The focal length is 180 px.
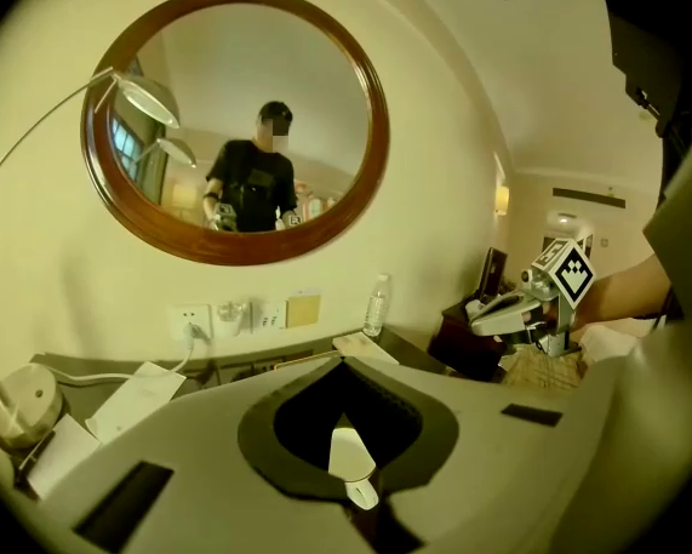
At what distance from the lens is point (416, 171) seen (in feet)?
2.151

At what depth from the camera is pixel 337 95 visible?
1.214ft

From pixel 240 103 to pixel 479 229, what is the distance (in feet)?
5.918

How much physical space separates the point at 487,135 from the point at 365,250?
6.175ft

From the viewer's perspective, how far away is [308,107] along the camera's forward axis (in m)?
0.344

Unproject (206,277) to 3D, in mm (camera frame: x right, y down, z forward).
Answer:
(-303, 4, 340)

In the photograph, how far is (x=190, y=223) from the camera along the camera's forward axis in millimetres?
279

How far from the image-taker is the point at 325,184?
0.440 m

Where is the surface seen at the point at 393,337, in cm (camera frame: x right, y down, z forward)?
(17.3, 22.4, 65.1)

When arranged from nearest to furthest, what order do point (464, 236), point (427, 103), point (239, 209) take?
point (239, 209) → point (427, 103) → point (464, 236)

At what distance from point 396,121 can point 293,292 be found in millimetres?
691

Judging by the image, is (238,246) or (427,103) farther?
(427,103)

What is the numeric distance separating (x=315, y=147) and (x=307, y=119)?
0.249 ft

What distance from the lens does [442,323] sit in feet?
3.937

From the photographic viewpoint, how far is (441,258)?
3.250 feet

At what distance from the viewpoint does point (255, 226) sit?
14.31 inches

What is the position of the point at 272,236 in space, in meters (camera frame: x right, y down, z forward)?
(-0.166, -0.089, 0.386)

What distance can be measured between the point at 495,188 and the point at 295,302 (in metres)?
2.334

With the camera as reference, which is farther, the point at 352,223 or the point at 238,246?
the point at 352,223

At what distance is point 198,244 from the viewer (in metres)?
0.292

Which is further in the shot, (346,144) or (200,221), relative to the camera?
(346,144)

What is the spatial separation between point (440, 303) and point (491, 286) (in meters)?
0.859

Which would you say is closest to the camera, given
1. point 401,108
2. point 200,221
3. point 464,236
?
point 200,221
